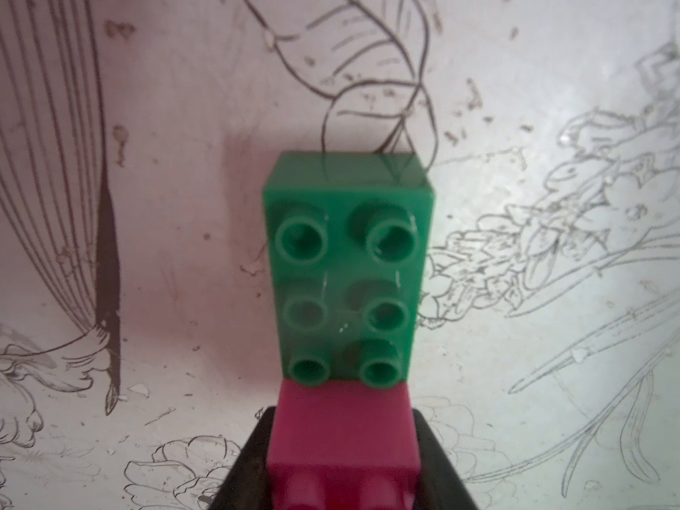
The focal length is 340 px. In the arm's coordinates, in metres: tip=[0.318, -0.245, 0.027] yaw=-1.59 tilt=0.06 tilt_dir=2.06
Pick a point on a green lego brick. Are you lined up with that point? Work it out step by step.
Green lego brick: pixel (334, 231)
Going straight down, the gripper lands at: (344, 428)
Error right in the picture: about -0.002 m
Error up in the picture: about 0.058 m
Picture right, in the arm's axes = (cos(yaw), sin(yaw)) = (cos(-1.59), sin(-1.59)) = (-0.019, -1.000)
Picture up, in the arm's axes = (-sin(yaw), cos(yaw)) = (1.000, -0.019)
Move = error right * picture right + error up * picture up = -0.002 * (-0.019, -1.000) + 0.058 * (1.000, -0.019) = (0.058, 0.001) m
Target = tip + move = (0.318, -0.245) + (0.058, 0.001) = (0.376, -0.244) m
Length of the move = sqrt(0.058^2 + 0.001^2) = 0.058 m
Lined up (within 0.02 m)? 0.058 >= 0.02, so no
